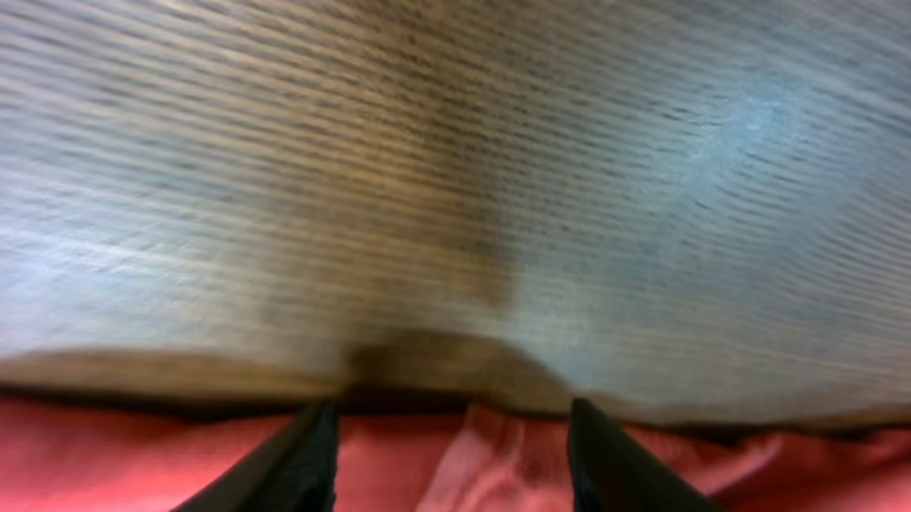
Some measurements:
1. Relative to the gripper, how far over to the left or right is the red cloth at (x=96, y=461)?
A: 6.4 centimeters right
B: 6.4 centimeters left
B
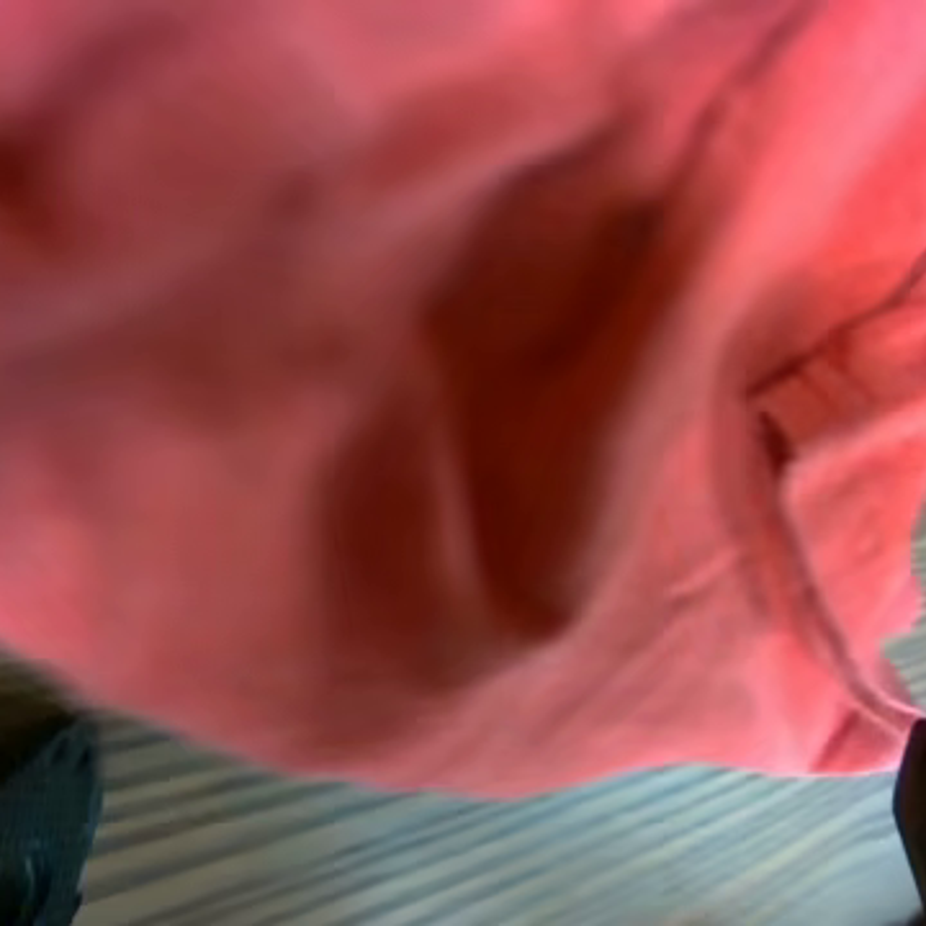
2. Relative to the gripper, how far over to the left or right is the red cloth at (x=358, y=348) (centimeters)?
1.6 centimeters left
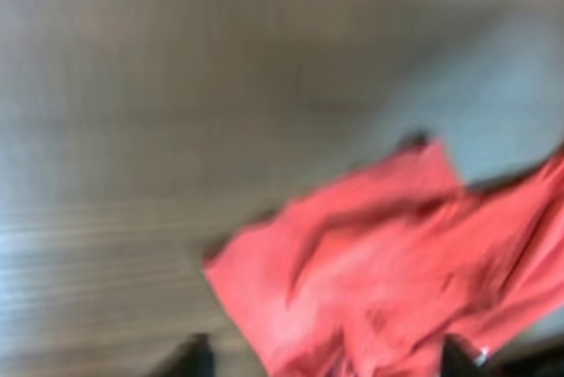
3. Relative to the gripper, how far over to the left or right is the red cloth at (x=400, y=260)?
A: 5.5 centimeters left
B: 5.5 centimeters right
B
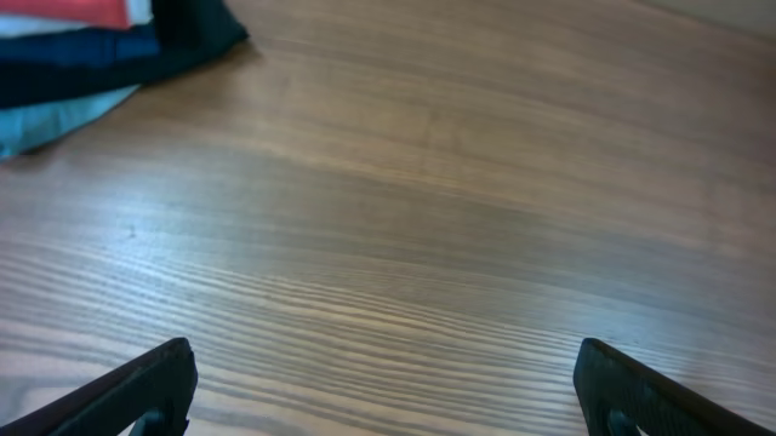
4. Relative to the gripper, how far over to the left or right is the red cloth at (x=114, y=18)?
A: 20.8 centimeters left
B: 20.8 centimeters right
A
